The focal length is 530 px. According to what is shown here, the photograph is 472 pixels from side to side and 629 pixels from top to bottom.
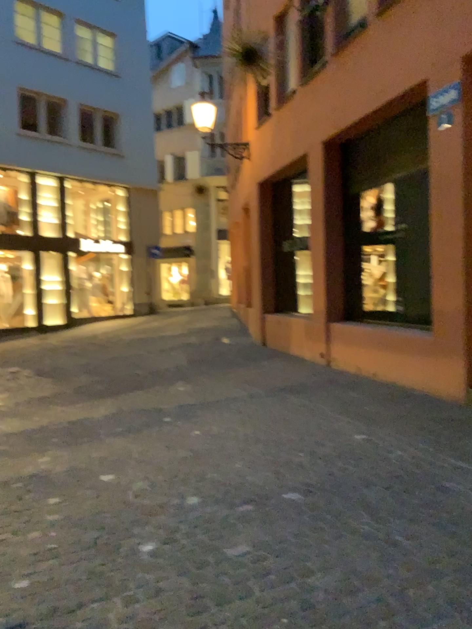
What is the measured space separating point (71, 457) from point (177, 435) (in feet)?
3.00

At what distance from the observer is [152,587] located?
7.66 feet

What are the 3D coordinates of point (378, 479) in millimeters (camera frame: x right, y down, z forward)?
(913, 1091, 3346)

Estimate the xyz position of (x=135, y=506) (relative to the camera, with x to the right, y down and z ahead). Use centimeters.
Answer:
(-61, 122, 324)

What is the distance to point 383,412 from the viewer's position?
490 cm

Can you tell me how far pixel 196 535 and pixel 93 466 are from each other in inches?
62.8

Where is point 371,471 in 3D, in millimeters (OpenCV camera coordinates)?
(899, 1084, 3473)

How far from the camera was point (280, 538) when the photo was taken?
2680 millimetres

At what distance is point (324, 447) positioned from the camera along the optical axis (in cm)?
404

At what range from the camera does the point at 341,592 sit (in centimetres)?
218

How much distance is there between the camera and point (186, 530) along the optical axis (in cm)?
284

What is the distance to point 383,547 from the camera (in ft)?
8.23

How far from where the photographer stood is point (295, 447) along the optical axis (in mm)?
4098

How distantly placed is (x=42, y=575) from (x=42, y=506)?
34.8 inches

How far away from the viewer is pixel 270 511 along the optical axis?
3.00 metres
